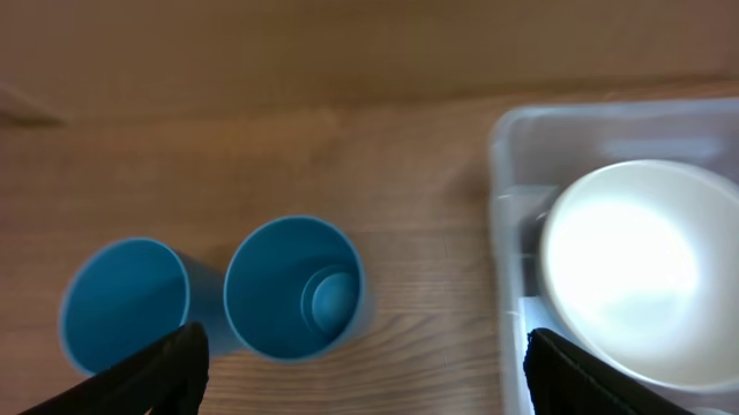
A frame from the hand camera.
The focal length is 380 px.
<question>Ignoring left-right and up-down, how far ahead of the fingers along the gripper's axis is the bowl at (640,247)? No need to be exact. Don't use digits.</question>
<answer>Nineteen centimetres.</answer>
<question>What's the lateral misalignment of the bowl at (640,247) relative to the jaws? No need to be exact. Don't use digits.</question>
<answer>Right: twenty-two centimetres.</answer>
